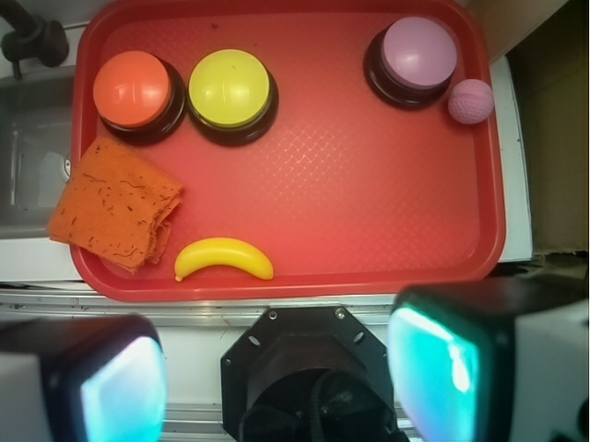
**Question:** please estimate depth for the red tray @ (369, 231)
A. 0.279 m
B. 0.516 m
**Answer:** A. 0.279 m

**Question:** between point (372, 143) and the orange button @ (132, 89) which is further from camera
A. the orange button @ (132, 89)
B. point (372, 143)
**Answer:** B. point (372, 143)

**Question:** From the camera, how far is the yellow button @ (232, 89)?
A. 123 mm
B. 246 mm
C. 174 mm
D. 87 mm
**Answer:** B. 246 mm

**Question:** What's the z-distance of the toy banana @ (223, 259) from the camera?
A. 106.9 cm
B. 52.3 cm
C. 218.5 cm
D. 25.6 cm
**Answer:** D. 25.6 cm

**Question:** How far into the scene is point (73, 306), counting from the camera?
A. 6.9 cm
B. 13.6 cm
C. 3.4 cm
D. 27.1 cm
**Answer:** D. 27.1 cm

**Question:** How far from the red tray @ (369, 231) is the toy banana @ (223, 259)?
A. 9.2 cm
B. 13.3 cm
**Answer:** B. 13.3 cm

